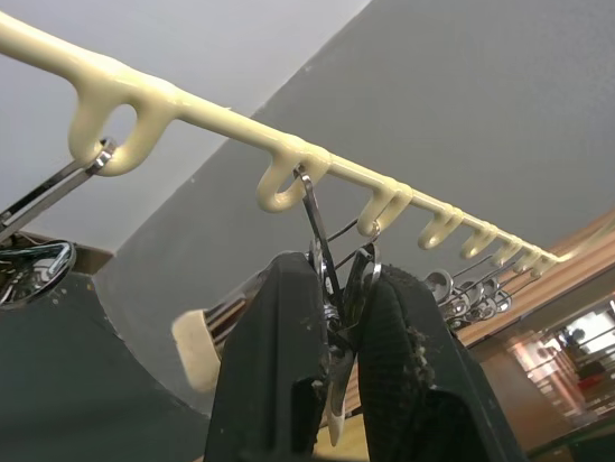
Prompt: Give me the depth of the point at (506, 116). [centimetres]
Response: Approx. 76.1 cm.

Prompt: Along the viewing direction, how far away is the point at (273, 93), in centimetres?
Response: Approx. 101.2 cm.

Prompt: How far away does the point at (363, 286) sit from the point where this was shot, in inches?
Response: Approx. 3.6 in.

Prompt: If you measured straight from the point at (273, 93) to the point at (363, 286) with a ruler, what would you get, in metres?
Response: Approx. 0.979 m.

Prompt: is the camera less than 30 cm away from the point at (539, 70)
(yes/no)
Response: No.

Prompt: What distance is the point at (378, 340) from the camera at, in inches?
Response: Approx. 3.1 in.

